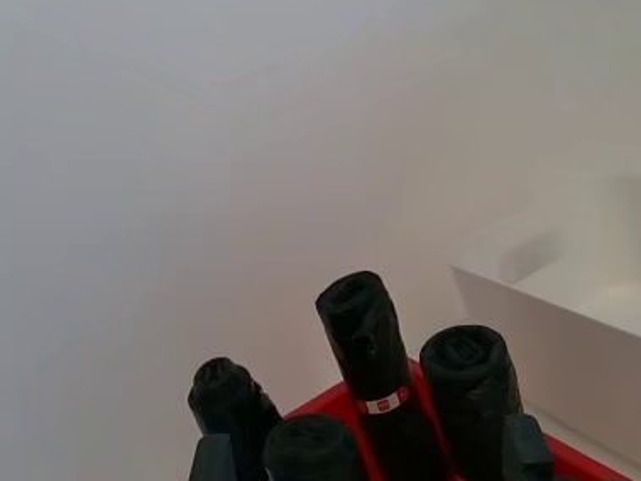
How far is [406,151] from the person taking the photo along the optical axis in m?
0.585

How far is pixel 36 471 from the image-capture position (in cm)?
49.3

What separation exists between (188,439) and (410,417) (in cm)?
20.7

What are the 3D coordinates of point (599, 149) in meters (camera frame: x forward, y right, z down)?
(0.690, 0.294, -0.096)

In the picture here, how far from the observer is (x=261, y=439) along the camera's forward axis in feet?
1.204

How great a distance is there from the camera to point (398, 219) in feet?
1.951

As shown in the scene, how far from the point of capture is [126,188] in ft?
1.590

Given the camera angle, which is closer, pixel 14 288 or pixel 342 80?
pixel 14 288

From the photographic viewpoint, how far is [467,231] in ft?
2.079

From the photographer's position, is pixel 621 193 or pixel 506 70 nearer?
pixel 621 193

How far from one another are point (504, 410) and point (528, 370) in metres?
0.185

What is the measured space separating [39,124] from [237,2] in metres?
0.167

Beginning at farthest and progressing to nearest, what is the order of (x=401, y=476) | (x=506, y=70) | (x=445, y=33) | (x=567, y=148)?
(x=567, y=148)
(x=506, y=70)
(x=445, y=33)
(x=401, y=476)

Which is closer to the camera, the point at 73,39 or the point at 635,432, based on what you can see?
the point at 635,432

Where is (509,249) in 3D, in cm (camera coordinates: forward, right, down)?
(56.6, 16.2, 0.8)

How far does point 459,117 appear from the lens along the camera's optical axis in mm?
603

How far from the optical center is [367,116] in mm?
561

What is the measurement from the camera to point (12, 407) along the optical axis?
1.565 ft

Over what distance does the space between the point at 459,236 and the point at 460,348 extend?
32.1 cm

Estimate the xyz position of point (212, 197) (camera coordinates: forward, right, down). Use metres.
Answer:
(0.515, -0.083, -0.033)

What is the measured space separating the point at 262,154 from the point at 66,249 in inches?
6.34

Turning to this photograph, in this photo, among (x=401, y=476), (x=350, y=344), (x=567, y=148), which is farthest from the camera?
(x=567, y=148)

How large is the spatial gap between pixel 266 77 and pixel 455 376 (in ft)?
0.996
